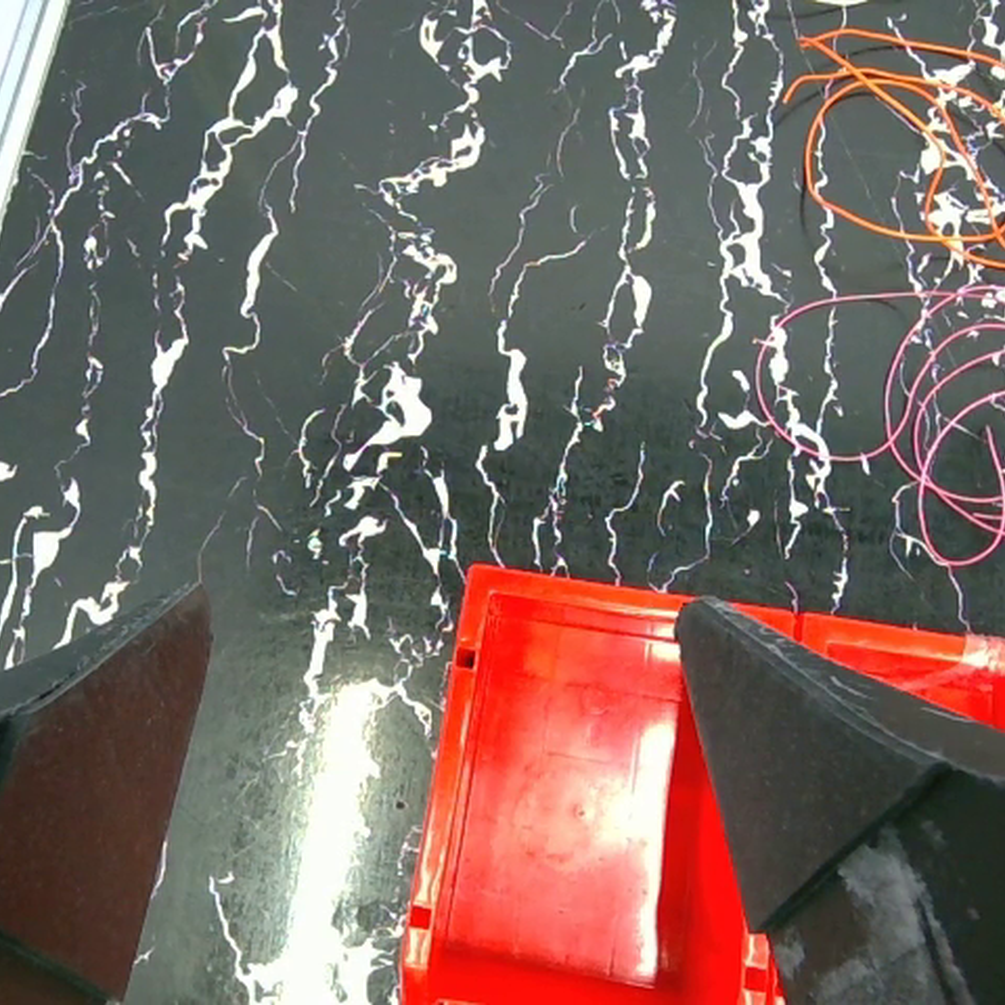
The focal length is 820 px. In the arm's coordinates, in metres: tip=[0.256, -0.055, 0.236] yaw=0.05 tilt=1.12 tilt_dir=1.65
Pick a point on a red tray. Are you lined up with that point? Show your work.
Red tray: pixel (574, 880)
Where the gripper would land if it went straight down: (475, 667)
Offset right in the picture ~ 0.042 m
Offset up in the picture ~ -0.085 m
Picture right, in the arm's axes = (cos(yaw), sin(yaw)) = (cos(0.05), sin(0.05)) = (0.999, 0.050)
Picture up, in the arm's axes = (-sin(yaw), cos(yaw)) = (-0.050, 0.999)
Move = offset right * picture right + offset up * picture up = 0.042 * (0.999, 0.050) + (-0.085) * (-0.050, 0.999) = (0.046, -0.083) m
New position = tip + move = (0.256, -0.055) + (0.046, -0.083) = (0.302, -0.138) m
Length of the move = sqrt(0.046**2 + (-0.083)**2) = 0.095 m
Lined up (within 0.02 m)? 0.095 >= 0.02, so no
